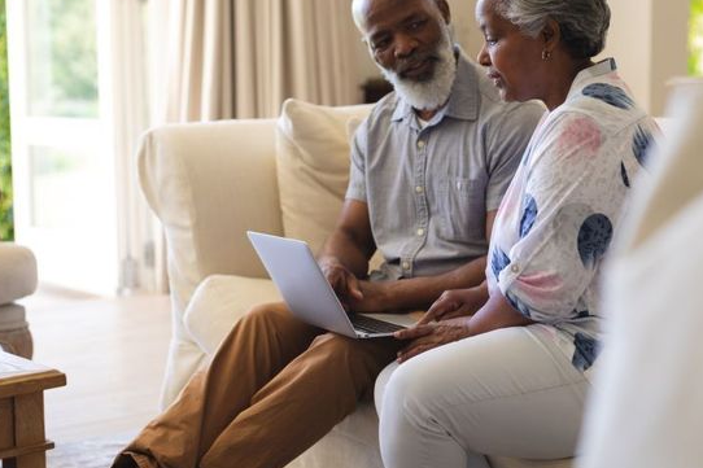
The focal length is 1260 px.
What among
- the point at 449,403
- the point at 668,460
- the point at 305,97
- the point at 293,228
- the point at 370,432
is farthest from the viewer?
the point at 305,97

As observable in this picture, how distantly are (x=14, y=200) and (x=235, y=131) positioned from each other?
3.07 metres

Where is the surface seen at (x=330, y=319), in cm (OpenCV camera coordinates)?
(-4, 15, 220)

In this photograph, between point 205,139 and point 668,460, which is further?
point 205,139

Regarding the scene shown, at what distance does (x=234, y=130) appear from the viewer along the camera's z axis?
2963 millimetres

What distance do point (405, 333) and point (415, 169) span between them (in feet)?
1.52

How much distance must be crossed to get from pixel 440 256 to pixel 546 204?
63 cm

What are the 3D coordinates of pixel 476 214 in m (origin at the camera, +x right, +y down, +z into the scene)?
(0.23, -0.04, 2.37)

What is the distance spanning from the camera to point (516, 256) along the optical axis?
1.82m

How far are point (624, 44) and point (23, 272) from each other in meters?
3.07

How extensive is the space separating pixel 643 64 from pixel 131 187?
219 cm

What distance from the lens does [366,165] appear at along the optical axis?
8.35 feet

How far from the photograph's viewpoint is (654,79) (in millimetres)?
5256

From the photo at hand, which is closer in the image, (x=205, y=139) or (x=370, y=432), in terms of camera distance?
(x=370, y=432)

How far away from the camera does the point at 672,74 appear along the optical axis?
5309 millimetres

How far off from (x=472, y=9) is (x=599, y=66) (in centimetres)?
386

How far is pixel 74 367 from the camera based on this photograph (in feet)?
12.9

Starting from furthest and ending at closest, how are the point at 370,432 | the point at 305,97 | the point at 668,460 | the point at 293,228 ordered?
1. the point at 305,97
2. the point at 293,228
3. the point at 370,432
4. the point at 668,460

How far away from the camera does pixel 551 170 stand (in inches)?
70.4

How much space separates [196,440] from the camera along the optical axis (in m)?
2.16

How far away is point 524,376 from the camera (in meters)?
1.82

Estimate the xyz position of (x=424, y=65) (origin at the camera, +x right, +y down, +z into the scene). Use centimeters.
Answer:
(14, -32, 242)

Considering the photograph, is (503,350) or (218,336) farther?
(218,336)
